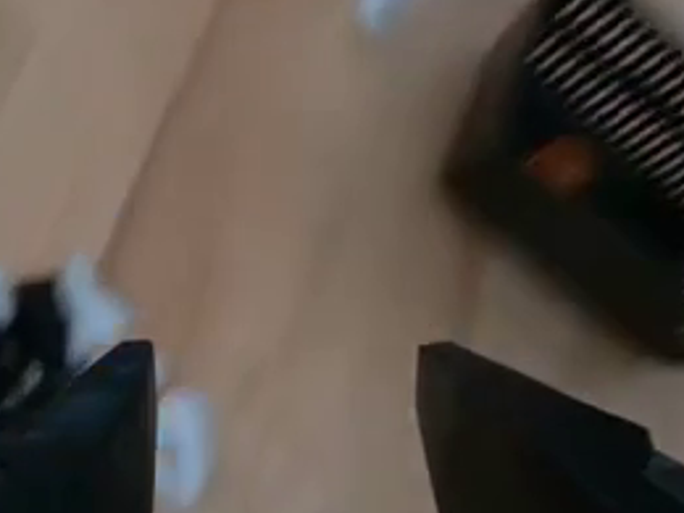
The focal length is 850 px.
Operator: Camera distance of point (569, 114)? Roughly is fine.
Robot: 0.39 m
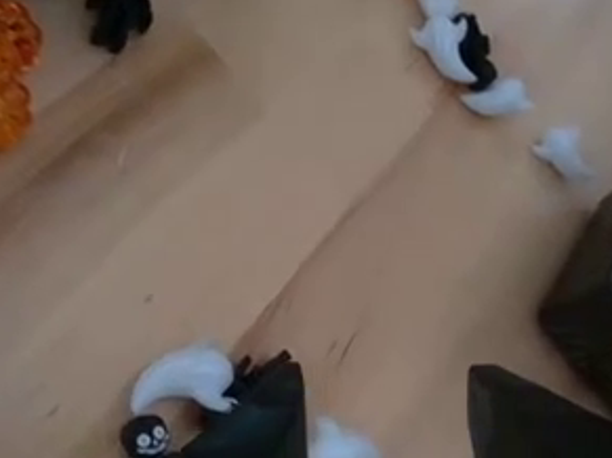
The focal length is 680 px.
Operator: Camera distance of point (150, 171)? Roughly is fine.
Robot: 0.22 m
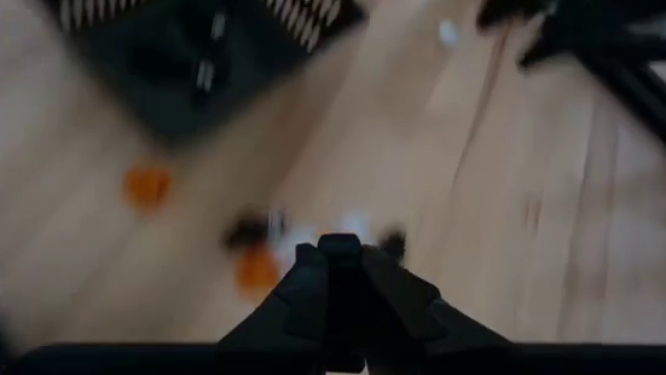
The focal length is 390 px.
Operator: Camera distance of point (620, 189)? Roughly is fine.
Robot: 0.43 m
